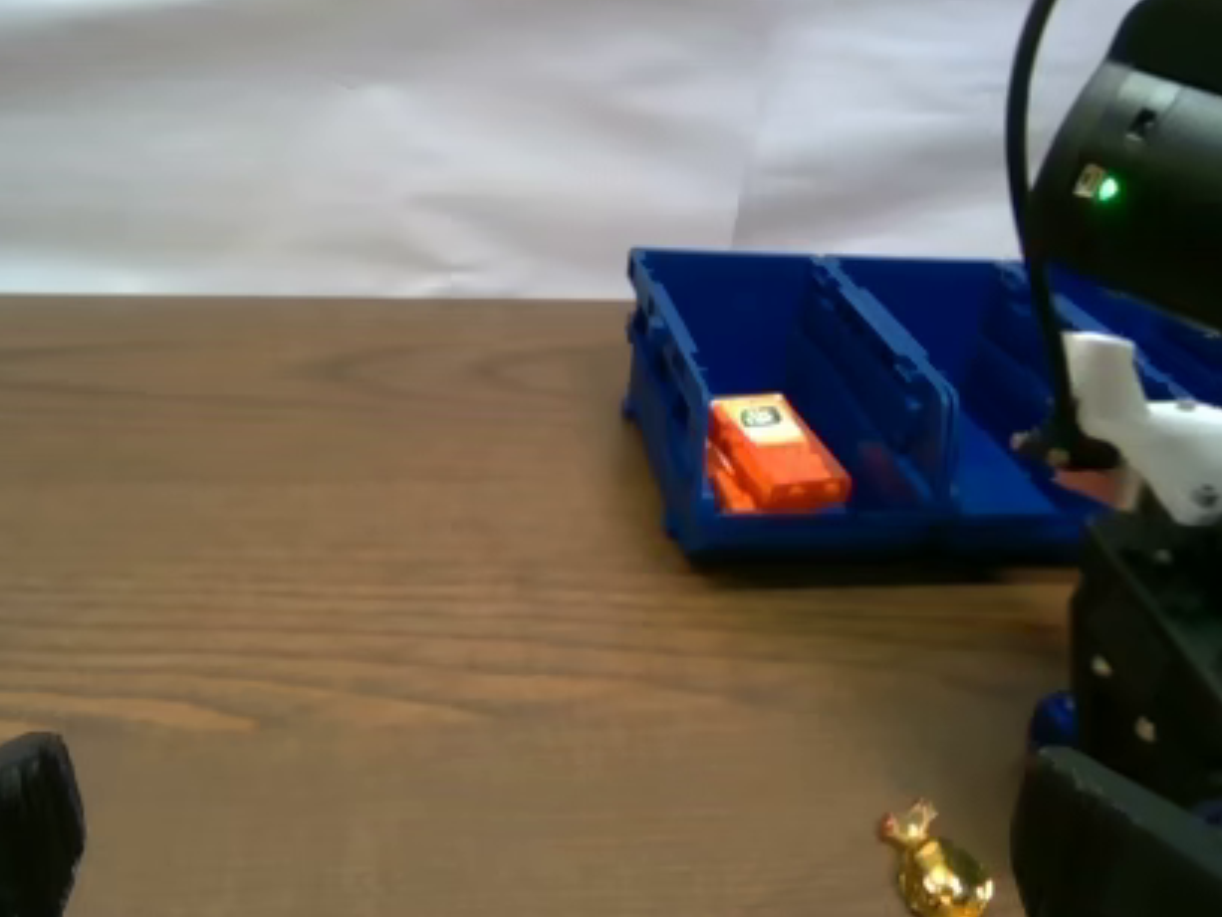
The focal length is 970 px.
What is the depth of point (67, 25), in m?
0.524
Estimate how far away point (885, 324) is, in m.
0.416
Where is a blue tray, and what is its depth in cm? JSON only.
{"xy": [888, 342], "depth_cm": 40.2}
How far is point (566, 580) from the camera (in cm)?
39.1
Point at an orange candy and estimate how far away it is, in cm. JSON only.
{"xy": [775, 473], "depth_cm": 38.5}
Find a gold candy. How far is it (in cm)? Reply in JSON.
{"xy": [942, 876], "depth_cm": 27.4}
